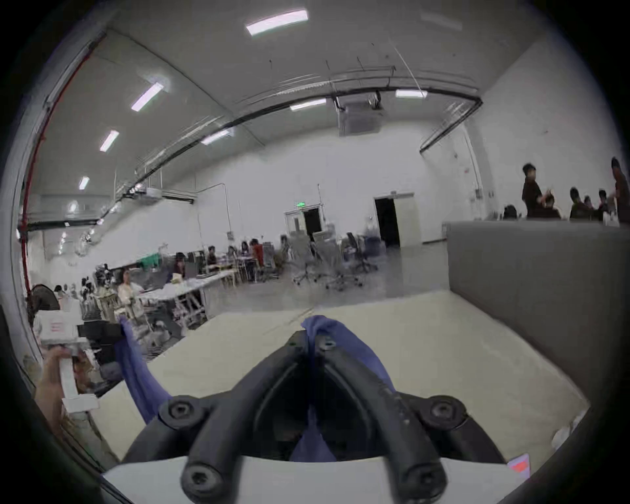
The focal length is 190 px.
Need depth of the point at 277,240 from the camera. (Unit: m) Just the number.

7.44

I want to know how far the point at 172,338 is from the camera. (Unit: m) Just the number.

1.91

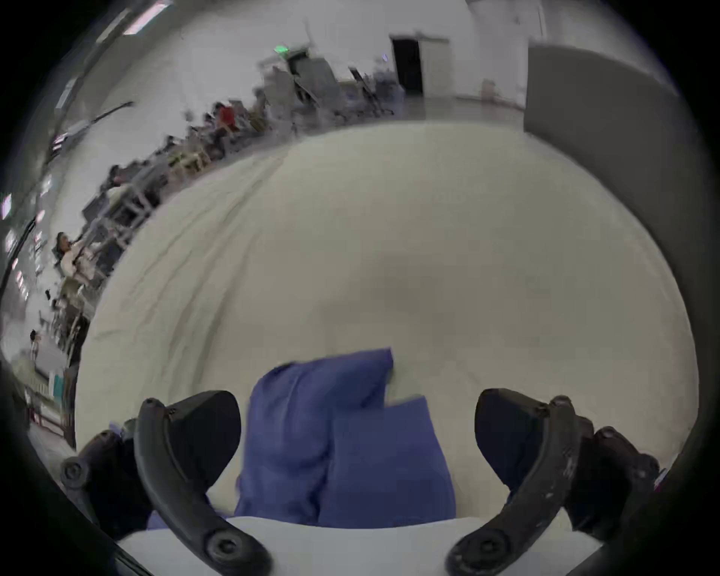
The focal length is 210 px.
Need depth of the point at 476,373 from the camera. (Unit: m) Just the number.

0.17

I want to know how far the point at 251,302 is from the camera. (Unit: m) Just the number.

0.26

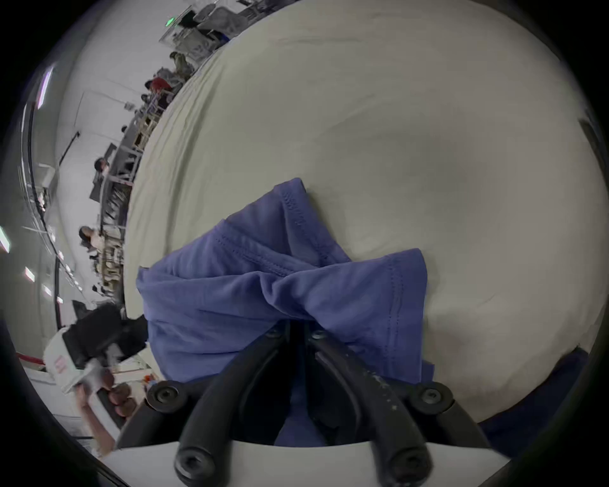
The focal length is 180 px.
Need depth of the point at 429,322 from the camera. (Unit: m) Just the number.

0.08

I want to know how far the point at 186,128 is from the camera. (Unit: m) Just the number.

0.28

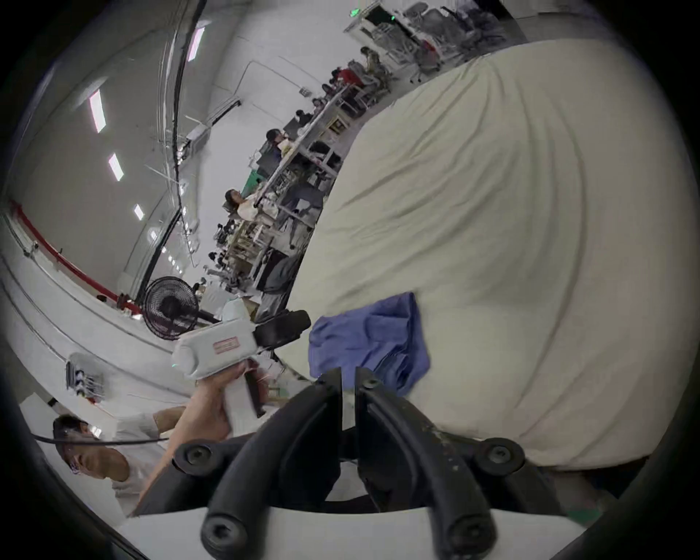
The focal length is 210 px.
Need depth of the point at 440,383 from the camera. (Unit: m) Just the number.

0.26

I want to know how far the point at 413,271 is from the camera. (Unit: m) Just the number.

0.38

